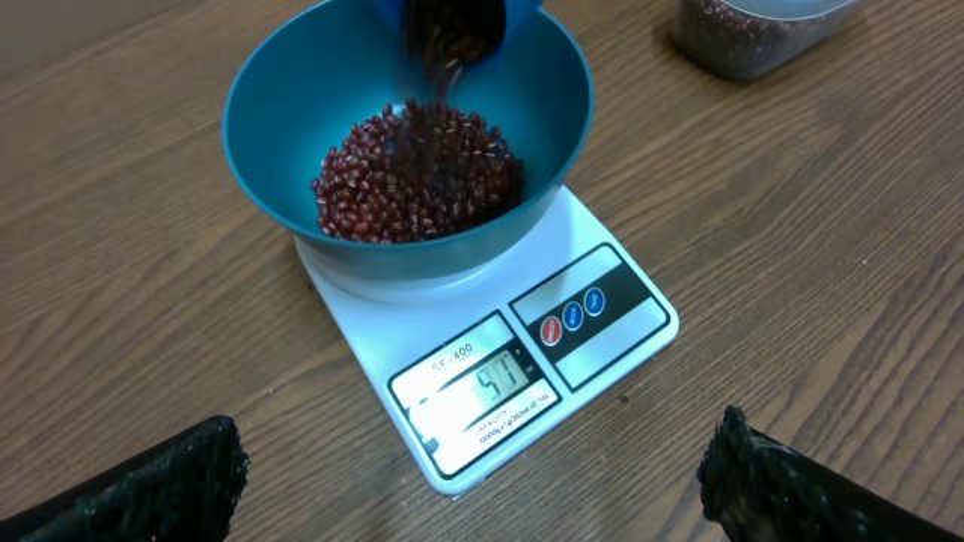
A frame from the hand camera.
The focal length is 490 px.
relative position of the blue bowl located at (326,70) wrt fingertips in gripper coords
Round it. Spell it out. Answer: left: nine centimetres, then up: five centimetres, then forward: twenty-two centimetres
Estimate how far from the lens the scale located at (493,345) is. Round it. Spell it out. Answer: twenty-five centimetres
Does the ray from the fingers go within 4 centimetres of the scale located at (493,345)? Write 1 for yes and 0 for no. Answer: 0
